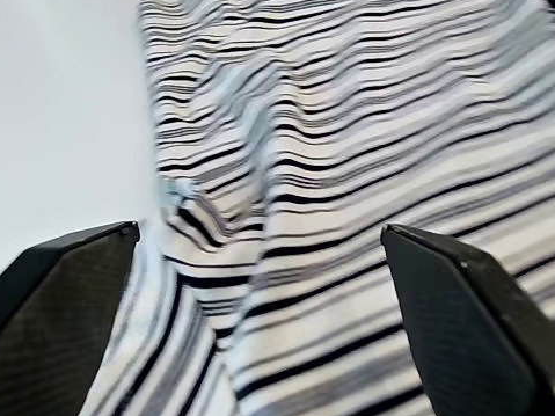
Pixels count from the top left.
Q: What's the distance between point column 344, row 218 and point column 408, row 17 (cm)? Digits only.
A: 16.5
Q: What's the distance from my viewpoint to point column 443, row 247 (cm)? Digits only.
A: 7.2
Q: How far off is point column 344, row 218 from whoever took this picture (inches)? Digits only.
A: 6.0
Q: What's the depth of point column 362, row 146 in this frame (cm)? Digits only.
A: 17.5
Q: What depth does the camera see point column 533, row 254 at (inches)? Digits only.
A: 5.2
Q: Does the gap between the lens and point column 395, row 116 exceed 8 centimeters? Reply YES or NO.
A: YES.
